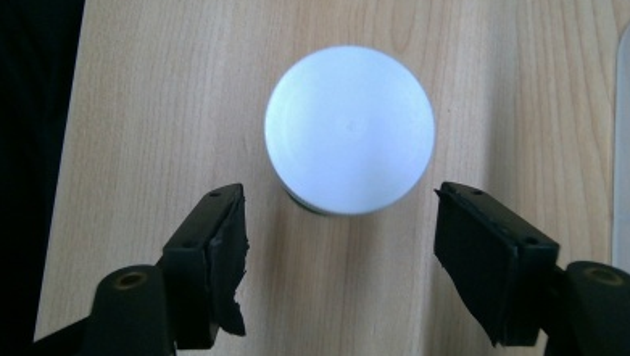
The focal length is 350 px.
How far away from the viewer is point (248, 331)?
0.417 ft

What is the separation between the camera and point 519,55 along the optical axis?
14.3 cm

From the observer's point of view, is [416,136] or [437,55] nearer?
[416,136]

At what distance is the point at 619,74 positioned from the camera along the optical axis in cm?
14.3

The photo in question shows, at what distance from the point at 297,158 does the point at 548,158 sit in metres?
0.113

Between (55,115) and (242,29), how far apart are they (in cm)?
10.6

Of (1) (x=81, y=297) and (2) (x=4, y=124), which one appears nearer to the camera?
(1) (x=81, y=297)

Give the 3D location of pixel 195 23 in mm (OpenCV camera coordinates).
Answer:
(-48, -62, 139)

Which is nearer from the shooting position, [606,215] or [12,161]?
[606,215]

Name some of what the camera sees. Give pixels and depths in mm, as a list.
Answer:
- round white cap (350, 128): 80 mm

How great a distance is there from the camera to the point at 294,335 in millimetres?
127

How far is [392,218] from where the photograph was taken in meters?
0.133

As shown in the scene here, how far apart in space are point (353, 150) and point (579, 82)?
0.397 ft

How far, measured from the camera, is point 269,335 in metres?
0.127

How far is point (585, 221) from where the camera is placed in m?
0.136

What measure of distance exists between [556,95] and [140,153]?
166 millimetres

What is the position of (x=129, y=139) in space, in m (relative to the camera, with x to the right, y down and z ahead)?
(-0.071, -0.015, 0.133)

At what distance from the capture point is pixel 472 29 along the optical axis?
14.3 cm
